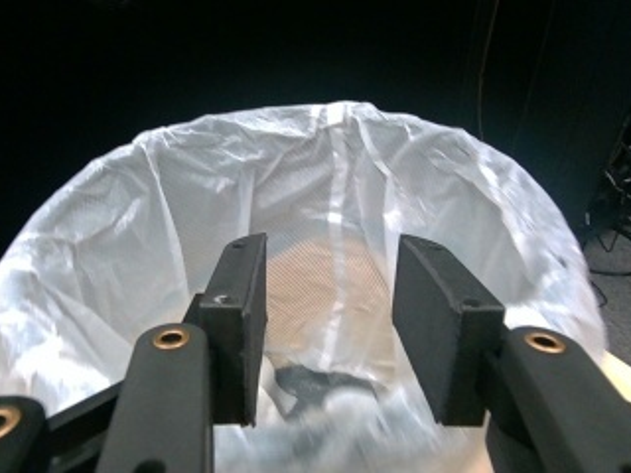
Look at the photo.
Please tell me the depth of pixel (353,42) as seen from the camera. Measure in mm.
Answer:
1200 millimeters.
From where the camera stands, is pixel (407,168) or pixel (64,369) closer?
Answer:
Pixel (64,369).
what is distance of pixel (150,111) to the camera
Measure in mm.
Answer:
1021 millimeters.
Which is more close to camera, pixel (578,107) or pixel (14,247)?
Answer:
Pixel (14,247).
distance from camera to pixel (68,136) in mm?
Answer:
958 millimeters.
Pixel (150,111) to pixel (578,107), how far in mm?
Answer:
1233 millimeters.
